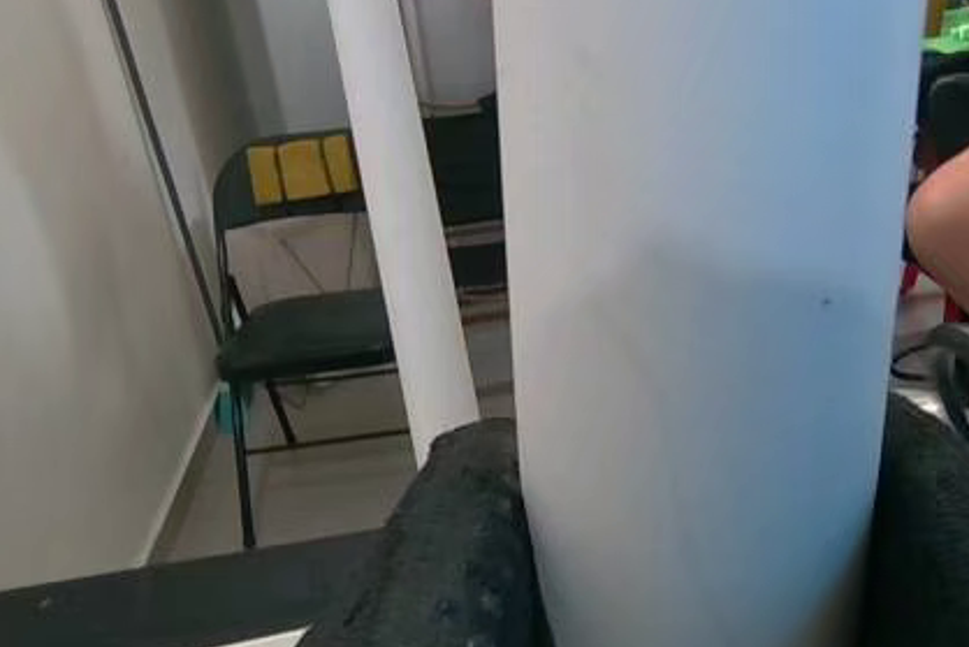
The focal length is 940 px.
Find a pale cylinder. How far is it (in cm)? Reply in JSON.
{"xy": [434, 372], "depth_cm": 43.6}
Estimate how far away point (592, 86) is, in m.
0.062
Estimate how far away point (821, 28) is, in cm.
6.1
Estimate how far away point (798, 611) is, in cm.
7.2
